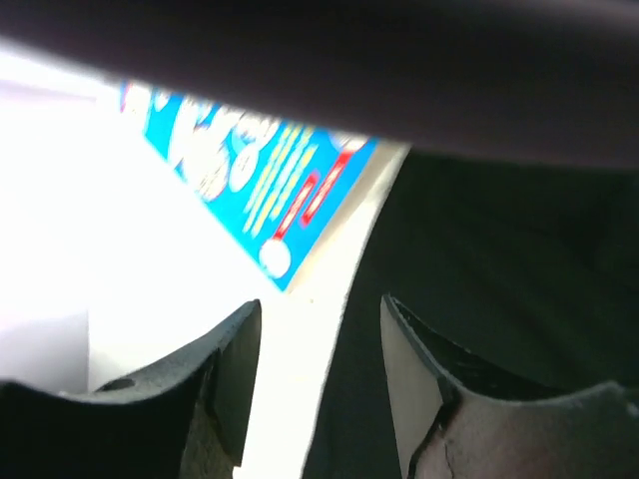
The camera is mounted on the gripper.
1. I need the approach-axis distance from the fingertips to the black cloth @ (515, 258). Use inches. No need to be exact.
1
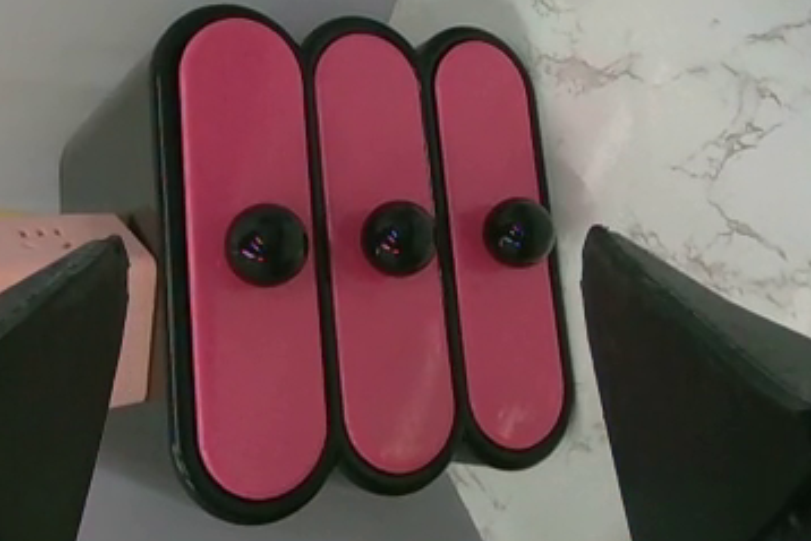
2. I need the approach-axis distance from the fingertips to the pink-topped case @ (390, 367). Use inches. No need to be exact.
3
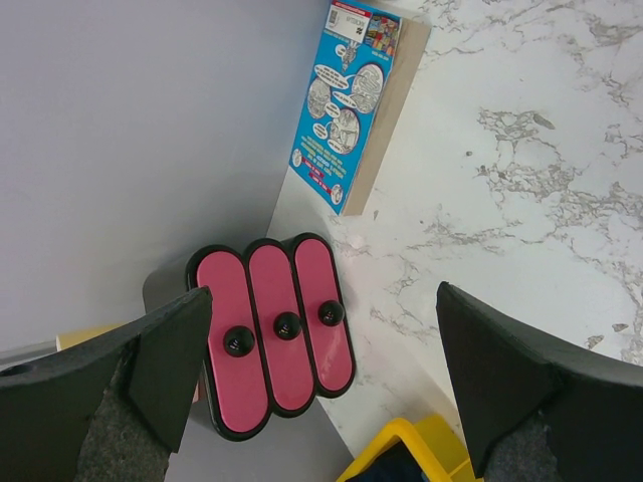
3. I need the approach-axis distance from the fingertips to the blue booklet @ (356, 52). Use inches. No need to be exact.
12
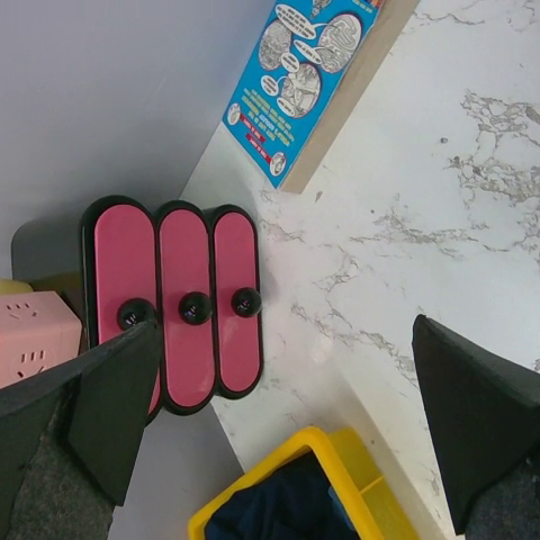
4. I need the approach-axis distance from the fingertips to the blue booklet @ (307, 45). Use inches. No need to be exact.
12
